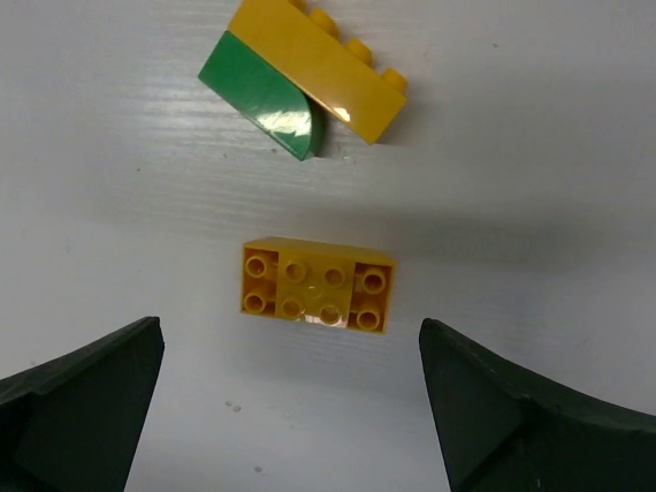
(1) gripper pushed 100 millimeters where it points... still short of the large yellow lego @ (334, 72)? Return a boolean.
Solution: false
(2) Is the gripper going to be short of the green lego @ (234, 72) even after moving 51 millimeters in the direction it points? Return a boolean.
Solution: true
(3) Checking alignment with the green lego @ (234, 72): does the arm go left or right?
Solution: left
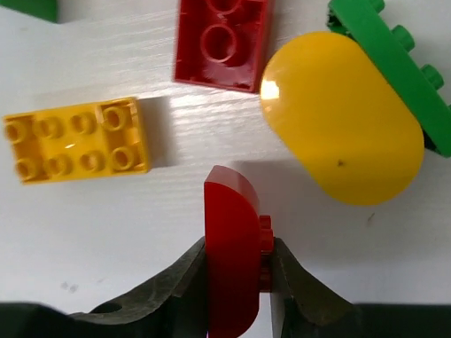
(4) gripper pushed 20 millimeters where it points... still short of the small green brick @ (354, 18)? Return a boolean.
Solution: true
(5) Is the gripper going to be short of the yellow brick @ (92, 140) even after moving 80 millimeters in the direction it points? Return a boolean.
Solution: false
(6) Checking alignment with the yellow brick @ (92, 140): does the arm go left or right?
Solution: left
